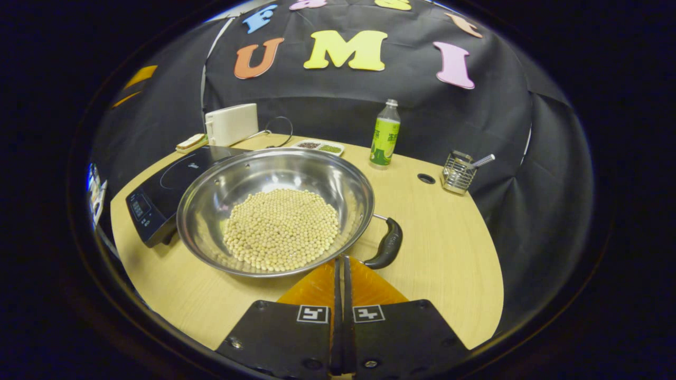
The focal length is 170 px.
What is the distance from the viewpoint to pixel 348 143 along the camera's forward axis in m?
0.709

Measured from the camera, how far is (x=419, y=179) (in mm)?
435

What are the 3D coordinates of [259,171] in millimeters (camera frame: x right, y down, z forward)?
(-151, -49, 292)

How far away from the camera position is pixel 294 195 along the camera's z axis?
287 mm

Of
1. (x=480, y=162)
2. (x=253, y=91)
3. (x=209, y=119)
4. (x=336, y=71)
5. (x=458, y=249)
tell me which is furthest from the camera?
(x=253, y=91)

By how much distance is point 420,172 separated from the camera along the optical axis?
1.558ft

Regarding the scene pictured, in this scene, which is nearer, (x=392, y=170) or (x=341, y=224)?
(x=341, y=224)

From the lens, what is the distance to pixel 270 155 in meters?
0.297

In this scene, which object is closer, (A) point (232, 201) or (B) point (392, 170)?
(A) point (232, 201)

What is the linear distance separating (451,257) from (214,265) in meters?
0.315

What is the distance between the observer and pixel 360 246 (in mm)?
234

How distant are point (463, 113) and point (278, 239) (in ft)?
2.615

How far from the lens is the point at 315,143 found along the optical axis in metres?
0.545

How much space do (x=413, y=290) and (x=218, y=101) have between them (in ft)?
3.754

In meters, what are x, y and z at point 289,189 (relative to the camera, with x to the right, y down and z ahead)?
(-0.090, -0.009, 0.297)

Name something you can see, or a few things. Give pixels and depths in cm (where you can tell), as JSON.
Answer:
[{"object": "light wooden table", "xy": [449, 264], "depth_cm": 20.2}, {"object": "flat black induction cooktop", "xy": [158, 184]}]

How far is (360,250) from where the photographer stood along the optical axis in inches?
8.90

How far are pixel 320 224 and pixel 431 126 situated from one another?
63.7cm
